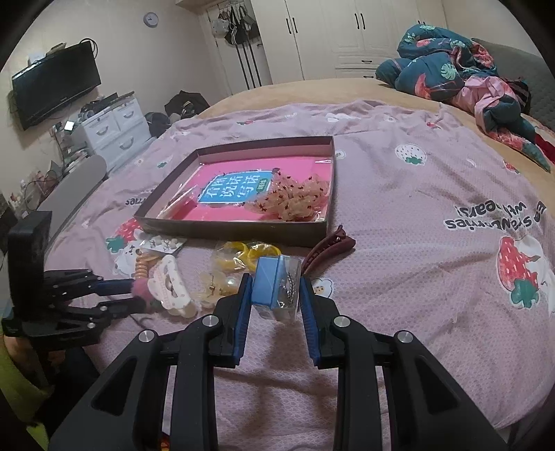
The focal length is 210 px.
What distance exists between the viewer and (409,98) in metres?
0.708

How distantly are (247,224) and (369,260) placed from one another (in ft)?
0.441

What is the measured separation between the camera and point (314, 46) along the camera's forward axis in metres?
1.776

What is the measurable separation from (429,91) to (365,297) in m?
1.116

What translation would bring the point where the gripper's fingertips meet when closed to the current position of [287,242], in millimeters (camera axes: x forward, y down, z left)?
(105, -21, -12)

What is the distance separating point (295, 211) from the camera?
0.246 metres

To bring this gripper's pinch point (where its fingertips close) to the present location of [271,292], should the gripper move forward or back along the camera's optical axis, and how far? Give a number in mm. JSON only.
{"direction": "back", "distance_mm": 23}

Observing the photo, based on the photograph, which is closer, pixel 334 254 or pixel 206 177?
pixel 334 254

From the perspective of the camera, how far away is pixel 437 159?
285mm

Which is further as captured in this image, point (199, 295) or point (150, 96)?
point (150, 96)

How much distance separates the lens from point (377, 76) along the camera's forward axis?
0.992 metres

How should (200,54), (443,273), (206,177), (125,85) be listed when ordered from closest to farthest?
(443,273), (206,177), (125,85), (200,54)

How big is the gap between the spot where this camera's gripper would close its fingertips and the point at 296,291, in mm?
15

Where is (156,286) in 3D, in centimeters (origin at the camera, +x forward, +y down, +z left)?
(19.8, 6.3, 12.9)

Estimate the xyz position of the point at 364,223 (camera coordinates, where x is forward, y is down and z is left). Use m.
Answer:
(0.238, -0.006, -0.105)

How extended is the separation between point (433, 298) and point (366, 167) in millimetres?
231

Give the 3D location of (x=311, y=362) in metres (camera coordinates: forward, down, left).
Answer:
(0.141, 0.105, -0.028)

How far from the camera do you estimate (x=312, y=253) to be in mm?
208

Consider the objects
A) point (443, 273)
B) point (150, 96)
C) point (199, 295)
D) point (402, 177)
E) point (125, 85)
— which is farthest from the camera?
point (150, 96)

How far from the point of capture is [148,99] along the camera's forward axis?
162.3 centimetres

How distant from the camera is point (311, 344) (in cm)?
7.4

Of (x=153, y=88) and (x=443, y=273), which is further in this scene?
(x=153, y=88)

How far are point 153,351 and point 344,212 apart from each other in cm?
24.8

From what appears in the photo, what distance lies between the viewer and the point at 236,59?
8.148 feet

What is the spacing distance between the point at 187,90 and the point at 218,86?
2.724ft

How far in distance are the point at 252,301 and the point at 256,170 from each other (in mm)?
309

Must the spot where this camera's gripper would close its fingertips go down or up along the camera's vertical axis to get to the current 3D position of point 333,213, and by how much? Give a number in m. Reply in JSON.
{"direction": "up", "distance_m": 0.054}
